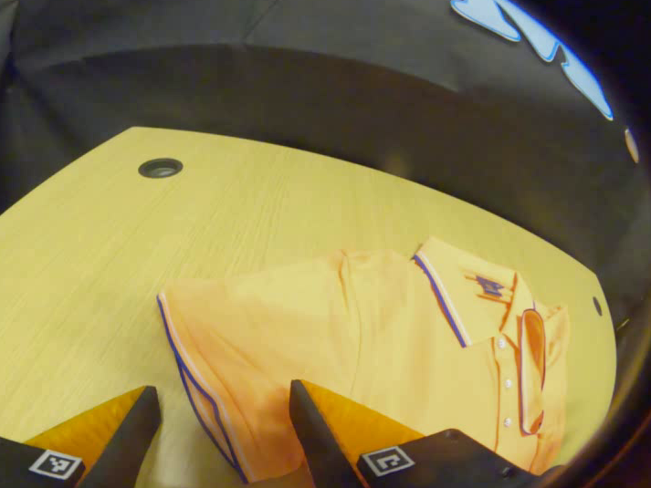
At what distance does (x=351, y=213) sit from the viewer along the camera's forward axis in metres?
0.335

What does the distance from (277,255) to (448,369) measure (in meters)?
0.180

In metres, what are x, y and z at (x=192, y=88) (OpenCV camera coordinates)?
(-0.192, -0.300, 0.386)

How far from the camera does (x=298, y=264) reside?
0.244 meters

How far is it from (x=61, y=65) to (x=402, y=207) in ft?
2.313

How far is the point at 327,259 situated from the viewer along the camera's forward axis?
26.0 centimetres

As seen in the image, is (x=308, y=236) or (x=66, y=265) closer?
(x=66, y=265)

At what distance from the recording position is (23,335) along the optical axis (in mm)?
108

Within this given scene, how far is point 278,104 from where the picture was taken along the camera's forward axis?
409 mm

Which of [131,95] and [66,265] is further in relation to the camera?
[131,95]

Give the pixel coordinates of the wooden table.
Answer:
(51, 293)

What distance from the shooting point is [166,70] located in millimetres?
357

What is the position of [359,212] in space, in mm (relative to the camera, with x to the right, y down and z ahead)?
(41, -41, 343)

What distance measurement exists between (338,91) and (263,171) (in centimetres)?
19.1

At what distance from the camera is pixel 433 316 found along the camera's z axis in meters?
0.237

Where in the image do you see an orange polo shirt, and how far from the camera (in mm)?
(371, 338), 203 mm

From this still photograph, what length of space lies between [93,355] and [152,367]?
0.136 ft

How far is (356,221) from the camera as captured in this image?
0.326 m

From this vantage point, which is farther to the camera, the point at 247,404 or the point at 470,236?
the point at 470,236
